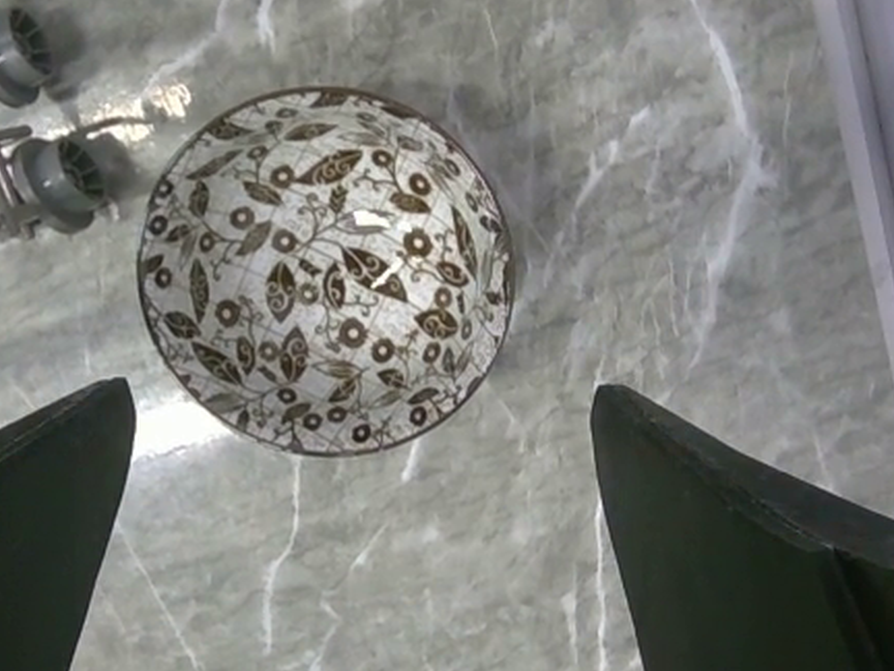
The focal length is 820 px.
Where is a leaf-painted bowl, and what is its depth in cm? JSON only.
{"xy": [325, 249], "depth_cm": 29.9}
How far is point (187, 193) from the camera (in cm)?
25.9
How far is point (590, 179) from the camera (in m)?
0.295
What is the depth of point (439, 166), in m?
0.258
